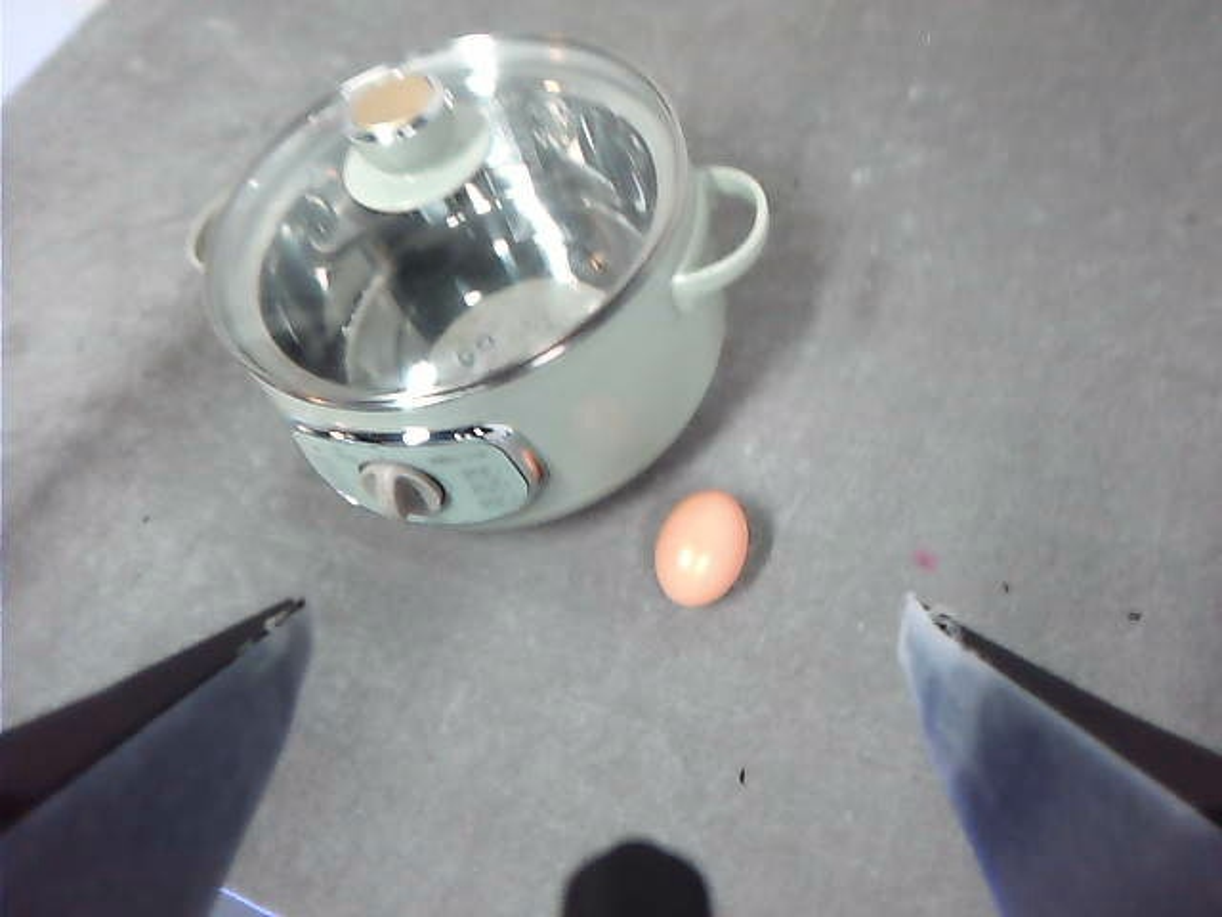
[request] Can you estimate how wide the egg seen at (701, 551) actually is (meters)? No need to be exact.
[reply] 0.04
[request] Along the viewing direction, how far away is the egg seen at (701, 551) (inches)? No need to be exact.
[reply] 16
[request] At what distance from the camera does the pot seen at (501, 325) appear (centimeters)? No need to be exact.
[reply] 51
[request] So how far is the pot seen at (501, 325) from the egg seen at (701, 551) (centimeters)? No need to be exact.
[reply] 20
